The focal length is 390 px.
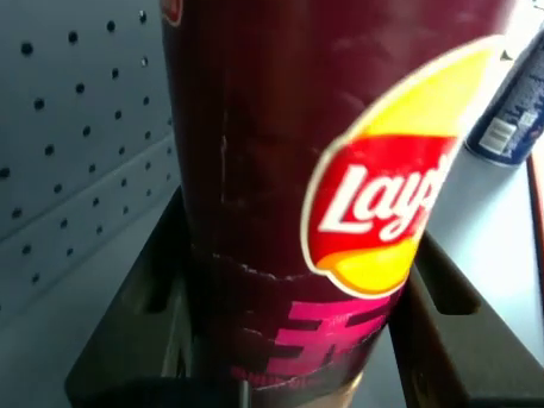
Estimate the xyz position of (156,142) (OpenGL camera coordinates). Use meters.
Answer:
(-0.079, 0.042, -0.266)

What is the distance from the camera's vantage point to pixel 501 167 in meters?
0.434

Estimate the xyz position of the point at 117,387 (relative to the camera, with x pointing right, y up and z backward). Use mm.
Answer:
(-26, -30, -63)

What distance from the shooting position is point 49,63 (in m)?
0.168

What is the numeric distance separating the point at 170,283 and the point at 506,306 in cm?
26.2

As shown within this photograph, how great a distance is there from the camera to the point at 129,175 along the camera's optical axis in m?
0.254

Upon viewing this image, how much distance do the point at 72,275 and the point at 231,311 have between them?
195 millimetres

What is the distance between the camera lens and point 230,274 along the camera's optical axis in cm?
7.6

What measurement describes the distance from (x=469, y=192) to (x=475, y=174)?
1.64 inches

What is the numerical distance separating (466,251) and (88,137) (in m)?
0.278

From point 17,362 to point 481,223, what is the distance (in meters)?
0.350

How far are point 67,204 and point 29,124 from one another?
0.057m

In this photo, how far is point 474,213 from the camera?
354mm

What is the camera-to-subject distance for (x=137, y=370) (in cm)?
6.5

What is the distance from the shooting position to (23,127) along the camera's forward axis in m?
0.169

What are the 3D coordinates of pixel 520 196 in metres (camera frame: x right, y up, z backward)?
(0.240, 0.007, -0.390)

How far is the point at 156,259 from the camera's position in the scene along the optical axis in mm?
88

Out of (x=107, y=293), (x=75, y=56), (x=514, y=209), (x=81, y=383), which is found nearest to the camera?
(x=81, y=383)

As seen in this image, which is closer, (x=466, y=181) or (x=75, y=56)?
(x=75, y=56)

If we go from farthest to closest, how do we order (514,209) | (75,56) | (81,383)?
(514,209) > (75,56) > (81,383)

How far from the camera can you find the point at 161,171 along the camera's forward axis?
0.287 metres
